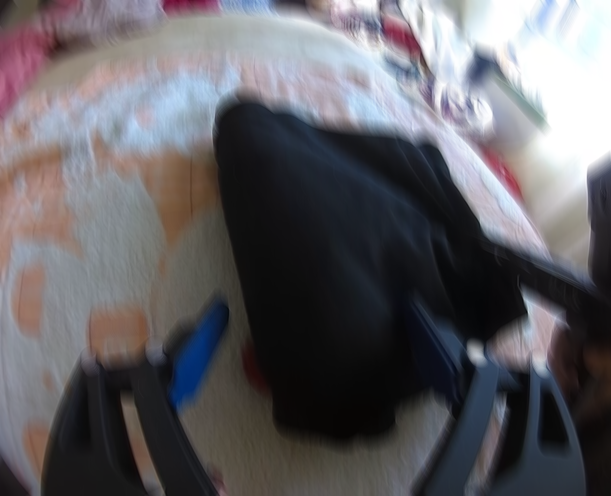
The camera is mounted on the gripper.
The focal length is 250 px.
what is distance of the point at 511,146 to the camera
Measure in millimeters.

1071

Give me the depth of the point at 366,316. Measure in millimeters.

107

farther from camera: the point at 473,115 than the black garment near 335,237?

Yes

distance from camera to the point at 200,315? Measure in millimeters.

143

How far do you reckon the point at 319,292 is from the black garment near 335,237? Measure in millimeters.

30

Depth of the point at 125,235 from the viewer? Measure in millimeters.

152

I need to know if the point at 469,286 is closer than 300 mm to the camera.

Yes

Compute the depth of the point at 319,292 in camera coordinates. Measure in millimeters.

109

